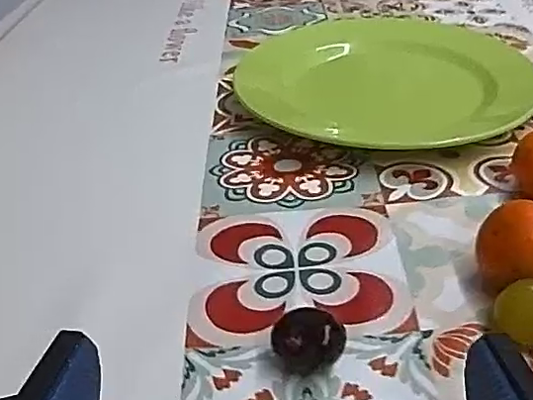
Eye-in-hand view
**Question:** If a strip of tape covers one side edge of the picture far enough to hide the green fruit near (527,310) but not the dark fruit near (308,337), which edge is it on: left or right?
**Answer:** Right

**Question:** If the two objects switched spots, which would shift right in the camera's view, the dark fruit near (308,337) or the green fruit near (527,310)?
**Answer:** The dark fruit

